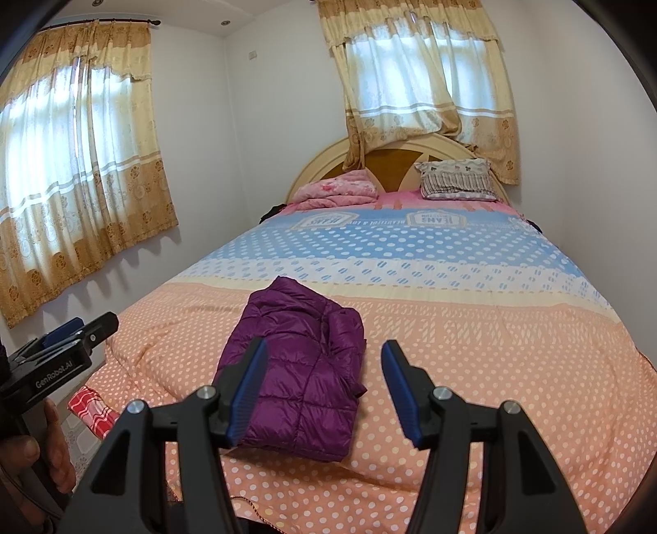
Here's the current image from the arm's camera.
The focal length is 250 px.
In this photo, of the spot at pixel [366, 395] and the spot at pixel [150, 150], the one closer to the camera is the spot at pixel [366, 395].
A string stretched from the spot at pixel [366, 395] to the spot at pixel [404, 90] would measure 198 cm.
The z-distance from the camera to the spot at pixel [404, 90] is 141 cm.
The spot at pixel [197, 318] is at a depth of 60 cm.
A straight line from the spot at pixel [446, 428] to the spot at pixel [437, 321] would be 42 cm long.
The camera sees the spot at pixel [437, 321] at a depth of 44 cm.
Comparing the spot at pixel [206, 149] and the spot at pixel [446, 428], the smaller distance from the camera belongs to the spot at pixel [446, 428].
